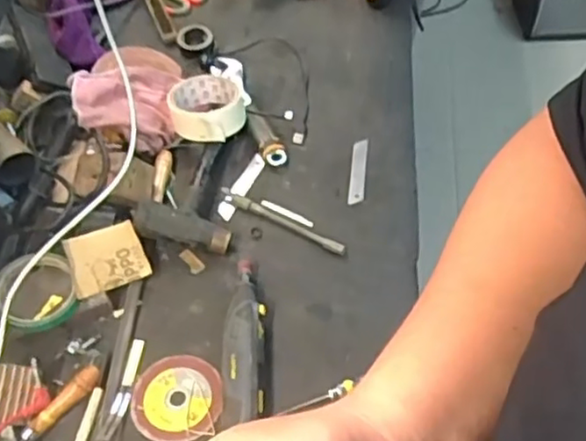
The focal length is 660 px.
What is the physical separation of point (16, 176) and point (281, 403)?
1.353 ft

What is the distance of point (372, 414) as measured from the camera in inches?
10.82

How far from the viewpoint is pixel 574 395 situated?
0.219m

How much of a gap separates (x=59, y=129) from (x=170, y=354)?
1.172 ft

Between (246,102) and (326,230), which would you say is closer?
(326,230)

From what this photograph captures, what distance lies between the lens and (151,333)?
0.732 m

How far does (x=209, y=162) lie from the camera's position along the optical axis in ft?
2.685

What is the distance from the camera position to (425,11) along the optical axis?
2.156m

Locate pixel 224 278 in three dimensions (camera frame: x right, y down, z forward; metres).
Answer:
(-0.078, 0.069, 0.774)

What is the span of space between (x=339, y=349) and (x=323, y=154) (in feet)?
0.898

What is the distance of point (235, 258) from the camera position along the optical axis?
0.783 meters

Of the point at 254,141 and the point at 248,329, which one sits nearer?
the point at 248,329

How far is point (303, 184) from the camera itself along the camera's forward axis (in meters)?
0.836

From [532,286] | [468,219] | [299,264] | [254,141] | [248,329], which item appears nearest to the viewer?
[532,286]

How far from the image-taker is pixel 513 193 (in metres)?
0.357

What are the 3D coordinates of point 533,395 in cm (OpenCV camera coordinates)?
(9.4, 6.8, 24.5)

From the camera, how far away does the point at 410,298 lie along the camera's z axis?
734 mm

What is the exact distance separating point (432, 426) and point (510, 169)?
0.549 ft

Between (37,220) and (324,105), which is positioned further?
(324,105)

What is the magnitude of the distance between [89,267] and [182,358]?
0.466 ft

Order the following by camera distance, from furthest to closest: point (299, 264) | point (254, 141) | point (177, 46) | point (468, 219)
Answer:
point (177, 46) → point (254, 141) → point (299, 264) → point (468, 219)

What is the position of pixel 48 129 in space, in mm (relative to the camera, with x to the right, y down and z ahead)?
(-312, -114, 907)

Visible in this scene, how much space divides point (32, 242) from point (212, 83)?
297mm
